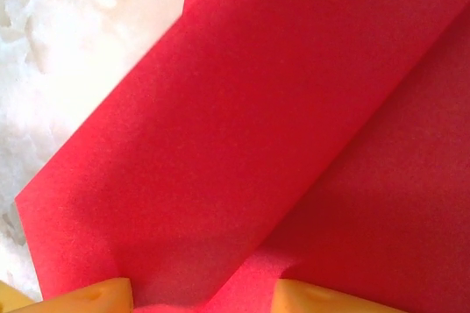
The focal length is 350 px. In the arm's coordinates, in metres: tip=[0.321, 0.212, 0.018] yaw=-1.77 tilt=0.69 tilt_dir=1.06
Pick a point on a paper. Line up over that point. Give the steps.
Paper: pixel (274, 125)
Going straight down, the gripper lands at: (214, 288)
Gap right in the image ≈ 0.016 m
Gap up in the image ≈ 0.046 m
Image right, in the arm's axes = (cos(yaw), sin(yaw)) = (cos(-1.77), sin(-1.77)) = (-0.198, -0.980)
Image up, in the arm's axes = (-sin(yaw), cos(yaw)) = (0.980, -0.198)
Move = gap right × image right + gap up × image up = 0.016 × (-0.198, -0.980) + 0.046 × (0.980, -0.198) = (0.042, -0.025) m
New position = tip + move = (0.321, 0.212) + (0.042, -0.025) = (0.363, 0.187) m
Length of the move = √(0.042² + (-0.025)²) = 0.049 m
Lined up before moving (within 0.02 m)? 0.049 ≥ 0.02, so no
